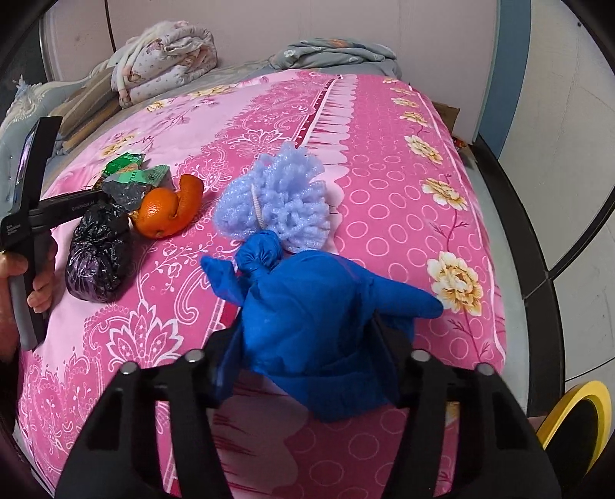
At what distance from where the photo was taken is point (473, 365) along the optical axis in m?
0.101

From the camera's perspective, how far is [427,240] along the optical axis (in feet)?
0.501

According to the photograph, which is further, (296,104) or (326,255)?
(296,104)

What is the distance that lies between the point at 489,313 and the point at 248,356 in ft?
0.519

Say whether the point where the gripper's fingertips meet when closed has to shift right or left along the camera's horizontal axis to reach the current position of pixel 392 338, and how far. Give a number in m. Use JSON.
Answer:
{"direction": "right", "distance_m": 0.031}

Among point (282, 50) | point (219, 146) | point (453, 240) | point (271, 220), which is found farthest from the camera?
point (282, 50)

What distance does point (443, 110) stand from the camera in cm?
92.7

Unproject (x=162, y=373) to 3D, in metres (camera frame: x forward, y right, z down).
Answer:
(0.062, -0.052, 0.044)

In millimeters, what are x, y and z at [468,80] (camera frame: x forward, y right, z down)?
(895, 960, -1019)

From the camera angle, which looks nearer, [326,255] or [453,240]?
[326,255]

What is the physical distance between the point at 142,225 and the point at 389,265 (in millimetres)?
183

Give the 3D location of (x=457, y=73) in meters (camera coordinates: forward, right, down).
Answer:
(0.896, 0.881, -1.044)

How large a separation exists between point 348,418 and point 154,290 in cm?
14.2

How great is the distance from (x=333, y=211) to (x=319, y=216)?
0.040 m

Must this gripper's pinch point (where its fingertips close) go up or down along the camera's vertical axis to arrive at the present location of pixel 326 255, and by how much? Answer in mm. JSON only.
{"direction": "up", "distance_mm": 33}

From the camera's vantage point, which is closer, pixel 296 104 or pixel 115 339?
pixel 115 339

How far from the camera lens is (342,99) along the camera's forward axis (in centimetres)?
31.9

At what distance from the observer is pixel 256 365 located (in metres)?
0.088

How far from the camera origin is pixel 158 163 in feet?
0.795

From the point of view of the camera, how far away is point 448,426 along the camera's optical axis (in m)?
0.080

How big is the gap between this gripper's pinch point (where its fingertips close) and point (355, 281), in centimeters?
4.1

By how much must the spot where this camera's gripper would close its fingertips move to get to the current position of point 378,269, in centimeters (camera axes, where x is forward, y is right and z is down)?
(1.0, 4.1, -2.4)

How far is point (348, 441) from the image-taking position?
79mm

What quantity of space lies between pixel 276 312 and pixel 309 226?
0.055 metres

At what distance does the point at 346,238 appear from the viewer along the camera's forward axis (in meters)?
0.153

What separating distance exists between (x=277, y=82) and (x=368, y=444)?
0.588 meters

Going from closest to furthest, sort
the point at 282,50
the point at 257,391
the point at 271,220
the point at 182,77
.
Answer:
the point at 257,391
the point at 271,220
the point at 282,50
the point at 182,77
